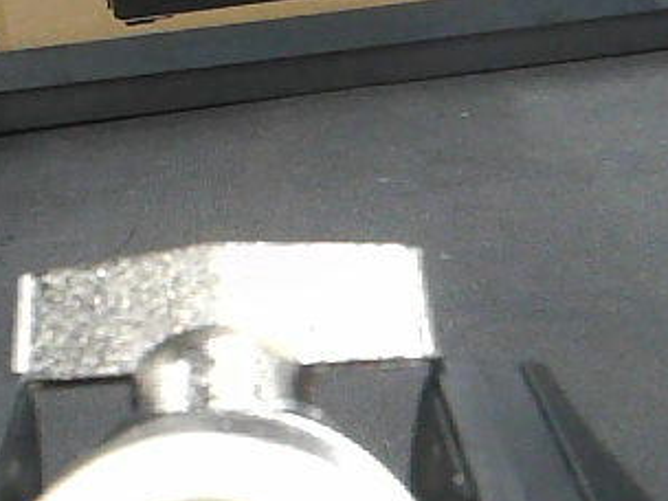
Q1. Does the spot at (139, 84) lie farther from the camera than the flat silver handle located at (223, 308)? Answer yes or no.
A1. yes

Q2. farther from camera: the spot at (504, 339) than the spot at (579, 14)? Answer yes or no.
A2. no

Q3. Report the depth value at the spot at (113, 56).
A3. approximately 92.2 cm

Q4. Could you estimate how much farther the spot at (644, 390) is from the camera than the spot at (12, 444)?
A4. approximately 52.9 cm

Q5. Tell me the distance from the camera to the spot at (73, 194).
A5. approximately 85.3 cm

